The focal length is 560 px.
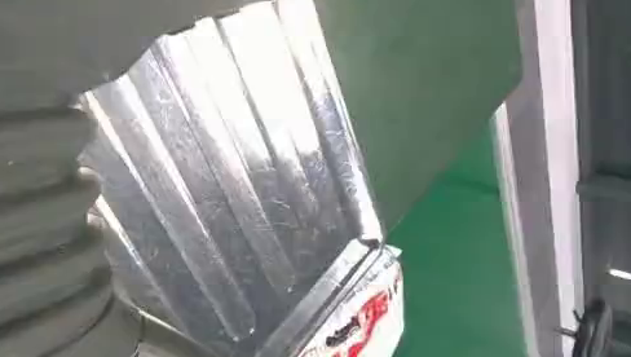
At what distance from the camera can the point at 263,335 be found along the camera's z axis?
33.9 centimetres

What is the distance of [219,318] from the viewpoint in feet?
1.026

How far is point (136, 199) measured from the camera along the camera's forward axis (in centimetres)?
27.2

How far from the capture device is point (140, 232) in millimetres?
274

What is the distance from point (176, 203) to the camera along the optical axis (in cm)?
28.8
